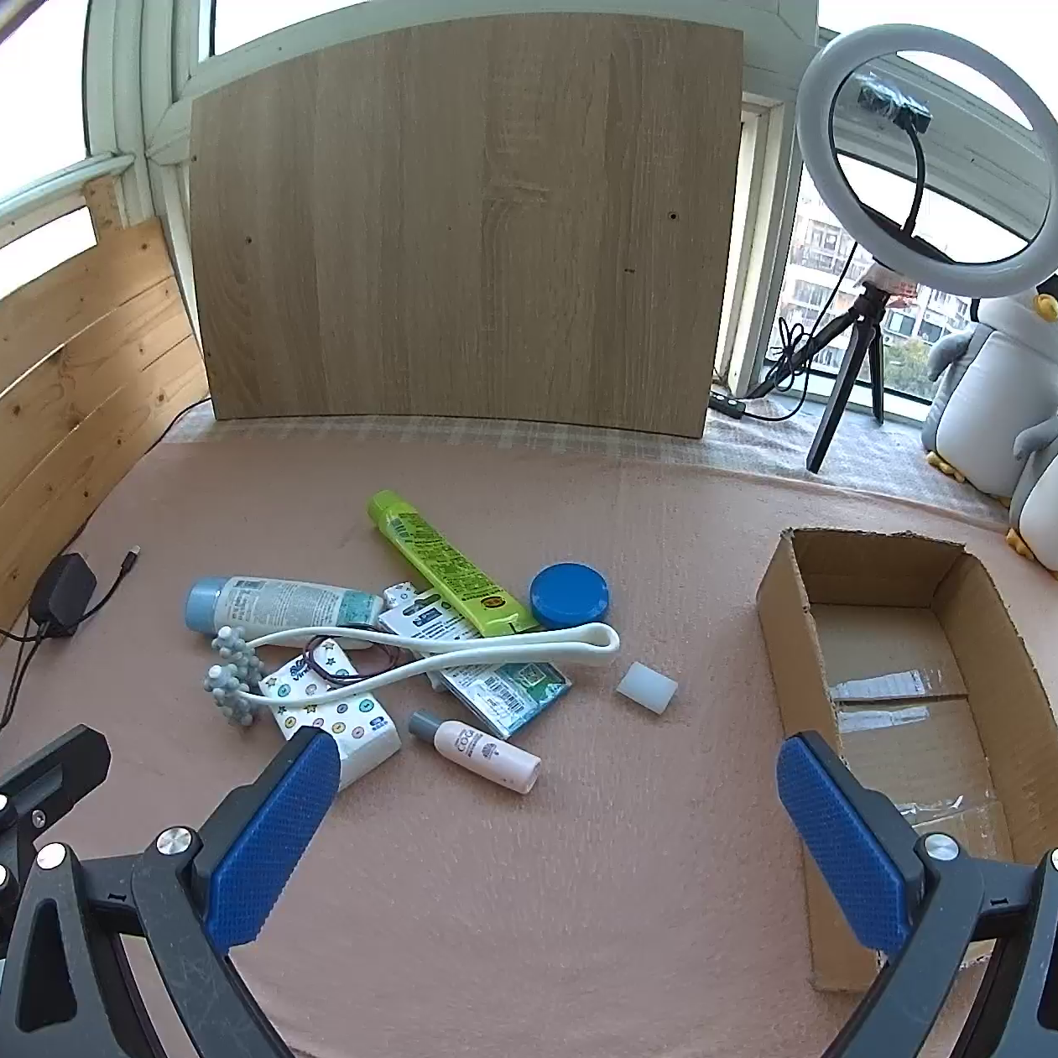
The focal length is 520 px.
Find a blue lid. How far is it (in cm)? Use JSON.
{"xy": [568, 592], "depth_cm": 31.9}
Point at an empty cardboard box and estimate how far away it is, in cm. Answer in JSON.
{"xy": [998, 622], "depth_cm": 25.2}
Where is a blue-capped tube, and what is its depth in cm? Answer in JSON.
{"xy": [278, 603], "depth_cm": 29.1}
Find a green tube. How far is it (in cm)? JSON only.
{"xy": [443, 552], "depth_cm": 34.0}
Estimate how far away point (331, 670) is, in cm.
26.0
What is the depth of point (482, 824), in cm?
23.5
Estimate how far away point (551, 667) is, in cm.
29.1
